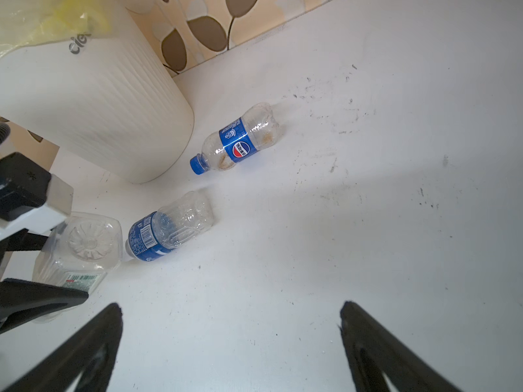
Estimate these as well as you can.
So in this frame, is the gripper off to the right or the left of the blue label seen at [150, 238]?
right
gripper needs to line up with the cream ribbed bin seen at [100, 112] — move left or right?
left
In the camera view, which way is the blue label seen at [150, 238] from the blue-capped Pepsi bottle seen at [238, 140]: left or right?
left
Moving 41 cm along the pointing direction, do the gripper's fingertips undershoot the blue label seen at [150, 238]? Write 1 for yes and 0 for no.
0
